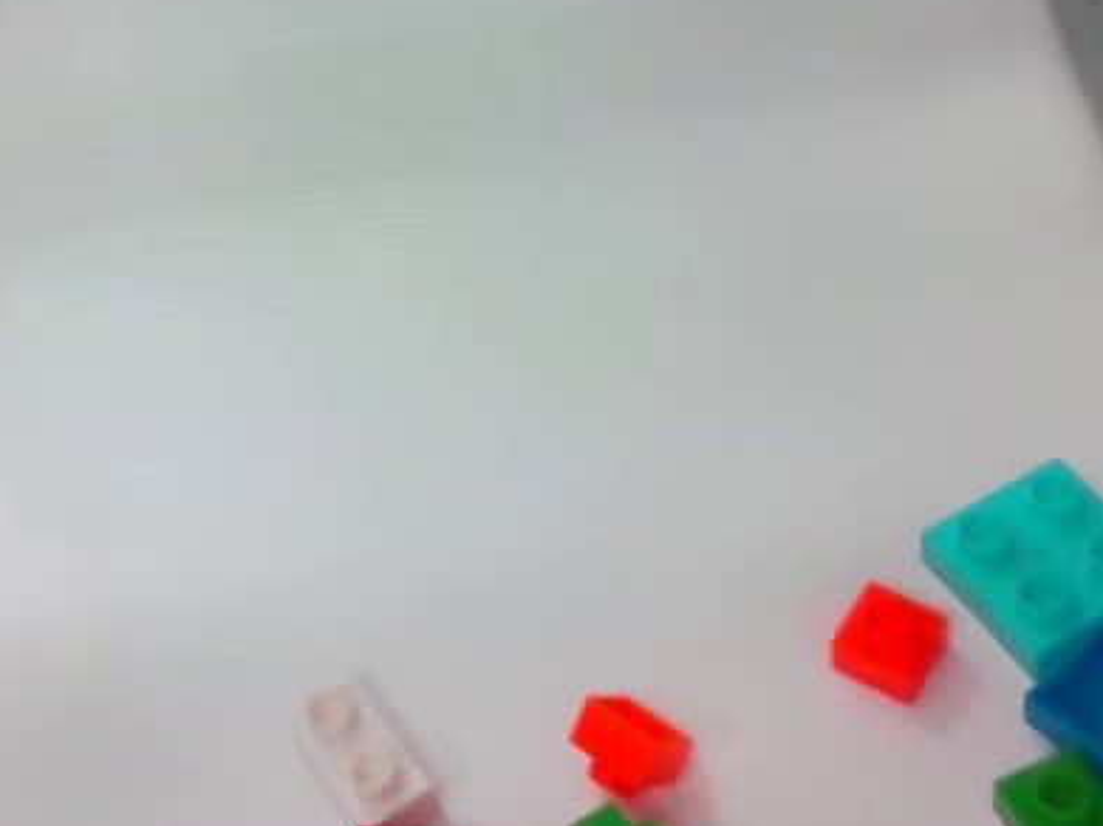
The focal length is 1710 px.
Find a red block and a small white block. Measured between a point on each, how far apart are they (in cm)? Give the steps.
Red block: at (892, 640), depth ≈ 31.0 cm
Small white block: at (369, 770), depth ≈ 32.8 cm
Offset across the image ≈ 9.8 cm
Depth offset = 32.8 - 31.0 = 1.8 cm
Total distance = √(offset across the image² + depth offset²) = √(9.8² + 1.8²) = 10.0 cm
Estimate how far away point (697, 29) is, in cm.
45.6
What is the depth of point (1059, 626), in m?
0.30
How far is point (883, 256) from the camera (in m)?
0.39
